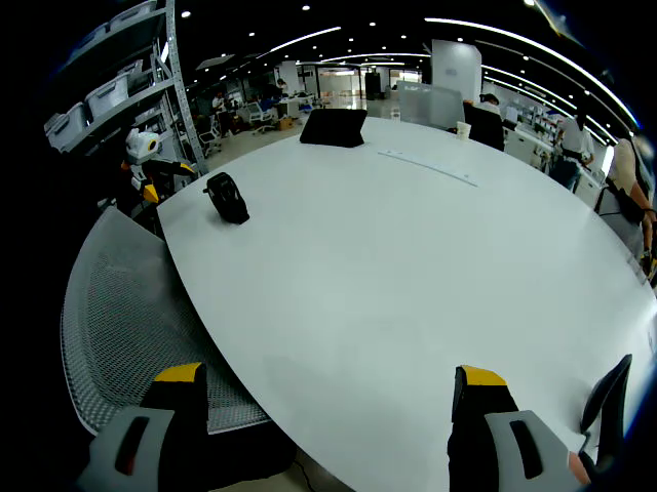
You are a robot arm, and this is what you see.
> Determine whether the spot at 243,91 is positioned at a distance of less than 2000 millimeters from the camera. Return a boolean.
False
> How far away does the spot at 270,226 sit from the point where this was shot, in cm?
34.0 centimeters
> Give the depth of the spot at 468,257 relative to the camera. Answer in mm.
263 millimeters
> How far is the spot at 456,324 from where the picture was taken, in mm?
202 millimeters
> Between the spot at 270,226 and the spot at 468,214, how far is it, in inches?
13.5 inches
